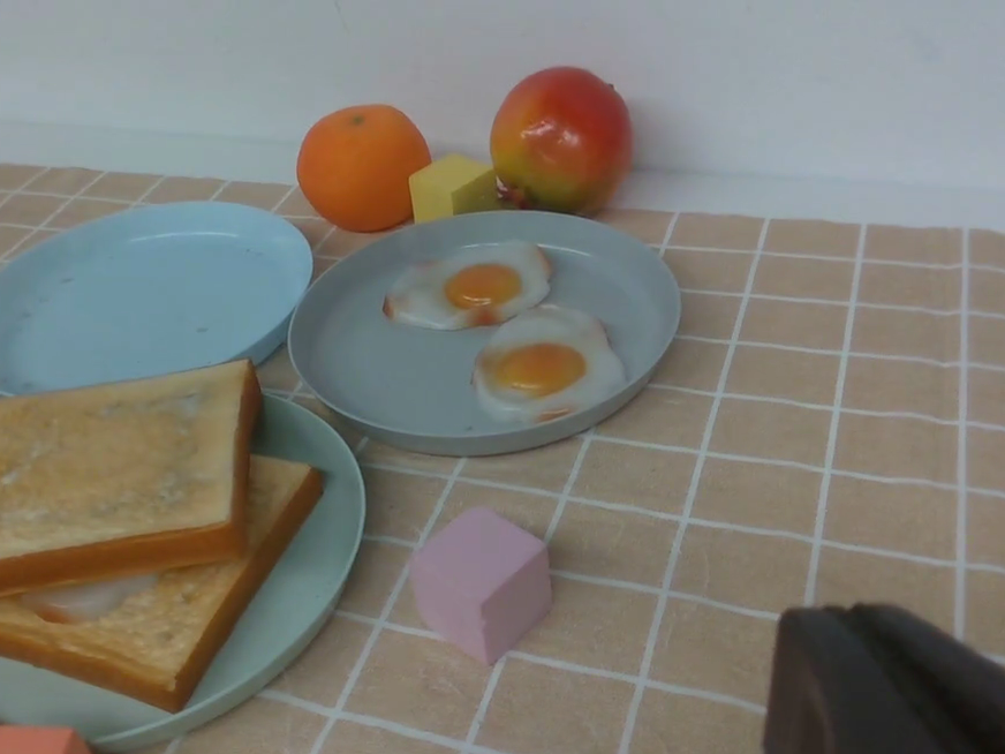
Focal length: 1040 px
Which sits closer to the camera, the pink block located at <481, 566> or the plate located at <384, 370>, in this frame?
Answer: the pink block
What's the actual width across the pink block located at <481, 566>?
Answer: 47 millimeters
